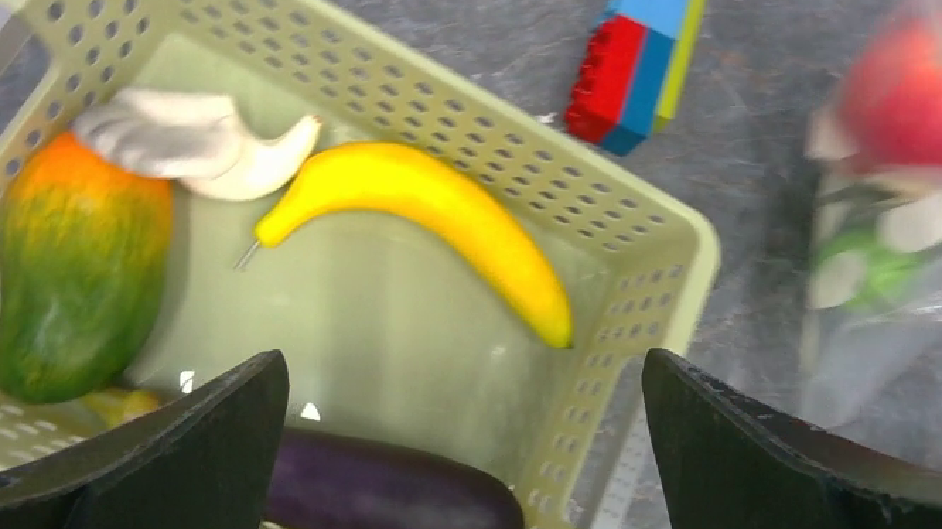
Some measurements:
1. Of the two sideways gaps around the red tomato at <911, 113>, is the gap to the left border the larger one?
yes
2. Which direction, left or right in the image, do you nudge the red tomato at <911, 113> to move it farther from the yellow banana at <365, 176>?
right
